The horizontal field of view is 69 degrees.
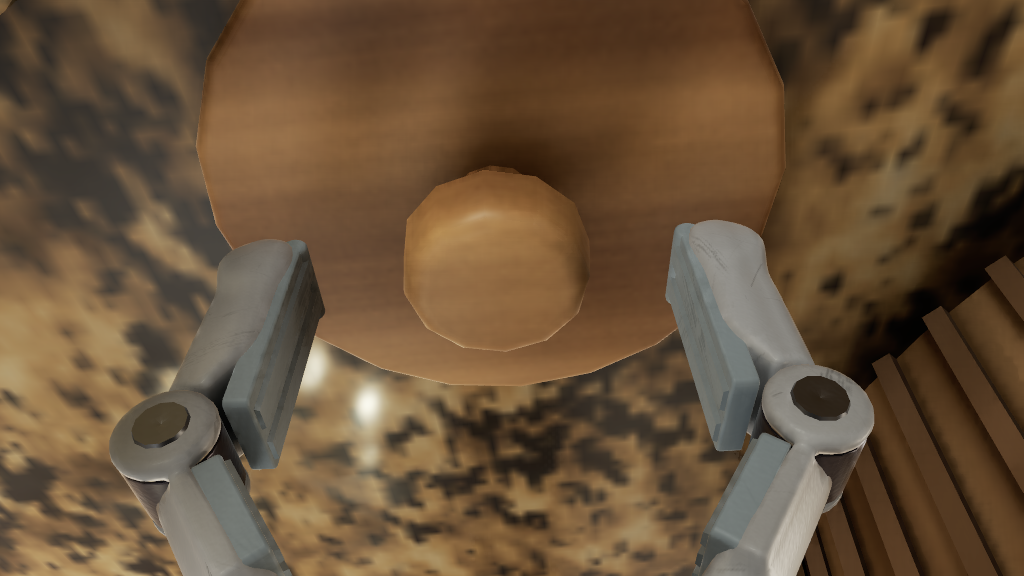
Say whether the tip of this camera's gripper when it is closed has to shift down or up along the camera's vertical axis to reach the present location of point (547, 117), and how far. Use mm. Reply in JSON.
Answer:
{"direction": "up", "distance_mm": 28}

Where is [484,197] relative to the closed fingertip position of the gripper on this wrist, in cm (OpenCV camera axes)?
(-0.1, -1.3, -0.8)

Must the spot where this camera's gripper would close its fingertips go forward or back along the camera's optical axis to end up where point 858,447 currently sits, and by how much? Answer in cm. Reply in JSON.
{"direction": "back", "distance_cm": 3.3}

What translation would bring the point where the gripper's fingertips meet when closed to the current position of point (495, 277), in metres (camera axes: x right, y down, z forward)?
(0.001, -0.001, -0.005)

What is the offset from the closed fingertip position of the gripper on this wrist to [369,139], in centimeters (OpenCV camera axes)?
(-2.2, -2.5, 0.8)

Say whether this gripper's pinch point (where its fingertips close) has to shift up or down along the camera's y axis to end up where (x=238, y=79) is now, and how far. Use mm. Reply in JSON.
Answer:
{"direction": "up", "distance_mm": 33}

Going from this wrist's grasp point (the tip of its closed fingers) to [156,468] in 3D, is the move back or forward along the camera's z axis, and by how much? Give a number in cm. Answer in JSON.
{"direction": "back", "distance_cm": 3.4}

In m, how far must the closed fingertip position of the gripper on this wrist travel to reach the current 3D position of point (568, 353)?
0.050

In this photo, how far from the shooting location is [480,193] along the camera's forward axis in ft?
0.370

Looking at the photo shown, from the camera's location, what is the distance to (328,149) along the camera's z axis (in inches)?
5.08

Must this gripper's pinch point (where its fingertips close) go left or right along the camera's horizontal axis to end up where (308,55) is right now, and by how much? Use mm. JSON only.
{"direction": "left", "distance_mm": 29}

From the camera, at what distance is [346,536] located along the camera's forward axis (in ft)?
0.750

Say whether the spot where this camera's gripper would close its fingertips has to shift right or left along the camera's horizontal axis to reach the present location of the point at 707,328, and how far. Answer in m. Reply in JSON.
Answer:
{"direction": "right", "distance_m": 0.030}

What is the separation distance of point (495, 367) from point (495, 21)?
79mm

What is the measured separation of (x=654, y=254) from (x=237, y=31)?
3.33 inches

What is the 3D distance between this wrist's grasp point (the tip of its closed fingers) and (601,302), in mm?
41

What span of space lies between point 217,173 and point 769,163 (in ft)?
0.325

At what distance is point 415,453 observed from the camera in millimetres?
201

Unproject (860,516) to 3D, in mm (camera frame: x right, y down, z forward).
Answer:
(76, 50, 162)

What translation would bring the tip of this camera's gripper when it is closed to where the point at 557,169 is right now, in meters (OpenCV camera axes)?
(0.011, -0.021, 0.013)
